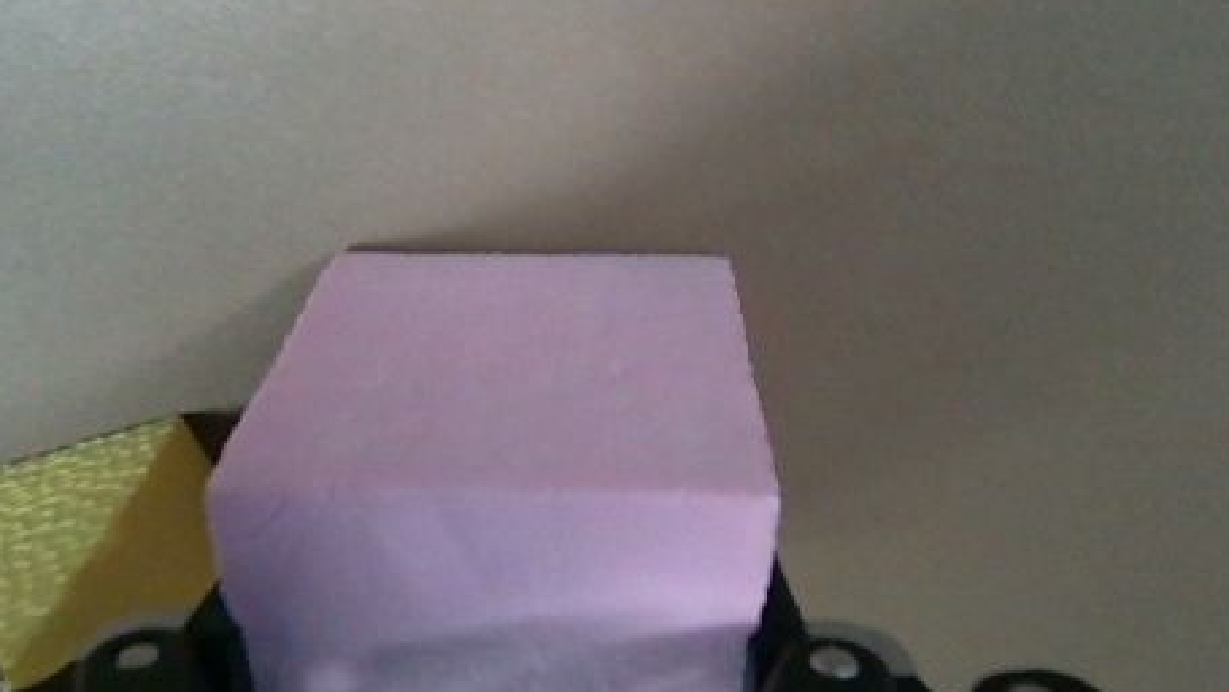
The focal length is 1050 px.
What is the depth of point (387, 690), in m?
0.122
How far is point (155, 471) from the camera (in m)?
0.168
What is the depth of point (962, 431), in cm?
17.9
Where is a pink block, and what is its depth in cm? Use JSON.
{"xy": [492, 501], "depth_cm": 11.2}
